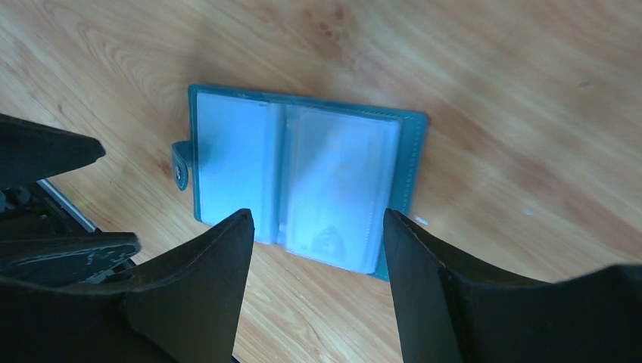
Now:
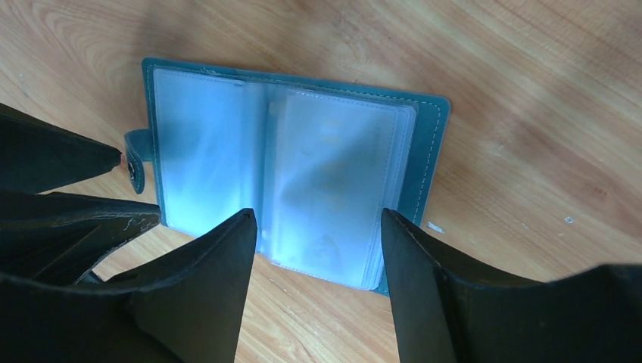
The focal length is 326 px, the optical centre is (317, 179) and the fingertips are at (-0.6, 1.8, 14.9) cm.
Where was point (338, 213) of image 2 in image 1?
[340, 208]
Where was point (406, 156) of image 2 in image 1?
[394, 161]
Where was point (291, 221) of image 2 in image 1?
[303, 215]
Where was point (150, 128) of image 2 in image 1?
[191, 140]
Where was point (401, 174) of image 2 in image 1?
[390, 175]
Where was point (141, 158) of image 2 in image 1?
[184, 163]
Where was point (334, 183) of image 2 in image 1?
[337, 183]
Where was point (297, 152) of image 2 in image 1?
[308, 158]
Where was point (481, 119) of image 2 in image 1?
[453, 130]
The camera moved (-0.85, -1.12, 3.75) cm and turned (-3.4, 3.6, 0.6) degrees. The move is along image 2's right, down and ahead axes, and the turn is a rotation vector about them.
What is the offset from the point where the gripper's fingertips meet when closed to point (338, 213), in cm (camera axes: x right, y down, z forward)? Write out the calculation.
Match in image 1: (340, 208)
Lens distortion: small
With the camera's turn undone = (340, 208) rotated by (3.4, -3.6, -0.6) degrees = (320, 188)
Shift in y = 188 - 213 = -25 px
Pixels from centre = 188 - 179 = 9 px
Depth = (focal length * move down - pixels from centre * move ahead) / shift = (326 * (-1.12) - 9 * 3.75) / (-25) = (-365.12 - 33.75) / (-25) = -398.87 / (-25) = 16.0 cm
Right of the camera = (x - centre x) * depth / focal length = (338 - 317) * 16.0 / 326 = 1.0 cm
Down from the camera = (y - centre y) * depth / focal length = (213 - 179) * 16.0 / 326 = 1.7 cm
Offset = (right, down, depth) - fingertips = (1.0, 1.7, 16.0) - (-0.6, 1.8, 14.9) = (1.6, -0.1, 1.1) cm
Between the fingers? maybe
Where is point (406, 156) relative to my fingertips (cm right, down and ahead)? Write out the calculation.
Match in image 1: (394, 161)
Lens distortion: small
With the camera's turn undone = (394, 161) rotated by (3.4, -3.6, -0.6) degrees = (373, 141)
Shift in x = 373 - 406 = -33 px
Pixels from centre = 373 - 317 = 56 px
Depth = (focal length * move right - pixels from centre * move ahead) / shift = (326 * (-0.85) - 56 * 3.75) / (-33) = (-277.1 - 210) / (-33) = -487.1 / (-33) = 14.8 cm
Right of the camera = (x - centre x) * depth / focal length = (406 - 317) * 14.8 / 326 = 4.0 cm
Down from the camera = (y - centre y) * depth / focal length = (156 - 179) * 14.8 / 326 = -1.0 cm
Offset = (right, down, depth) - fingertips = (4.0, -1.0, 14.8) - (-0.6, 1.8, 14.9) = (4.6, -2.8, -0.1) cm
Between the fingers? no
